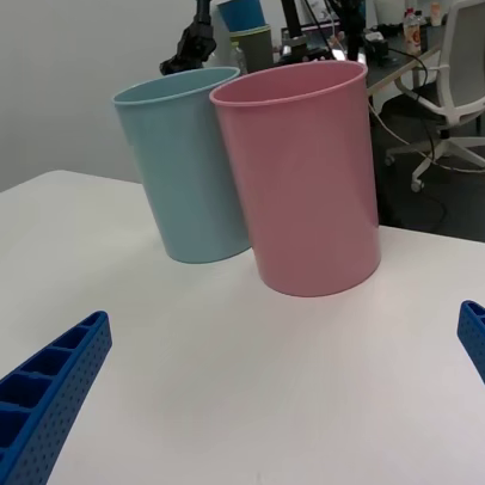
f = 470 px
approx. length of the pink bin near <301, 158> - 26.4 centimetres
the pink bin near <301, 158> est. width - 14.1 centimetres
the pink bin near <301, 158> camera depth - 43.7 centimetres
